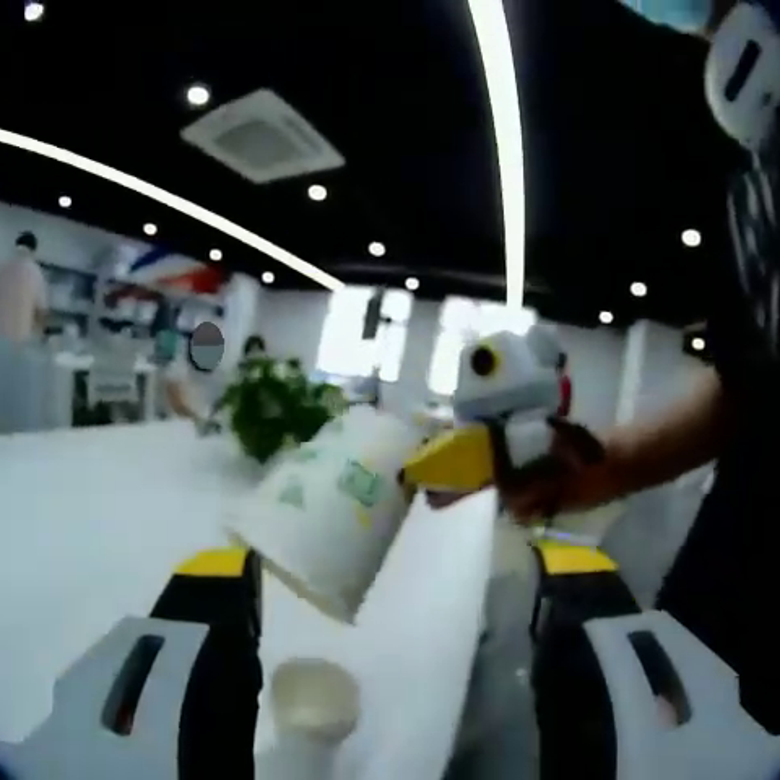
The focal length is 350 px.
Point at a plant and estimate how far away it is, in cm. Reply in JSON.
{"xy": [278, 410], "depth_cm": 77.3}
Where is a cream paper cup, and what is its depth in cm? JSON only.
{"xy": [322, 519], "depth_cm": 12.1}
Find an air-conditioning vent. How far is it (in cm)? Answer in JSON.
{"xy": [254, 134], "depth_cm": 168.3}
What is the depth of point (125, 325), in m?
3.99
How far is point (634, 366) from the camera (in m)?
4.23
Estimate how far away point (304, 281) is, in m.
6.17
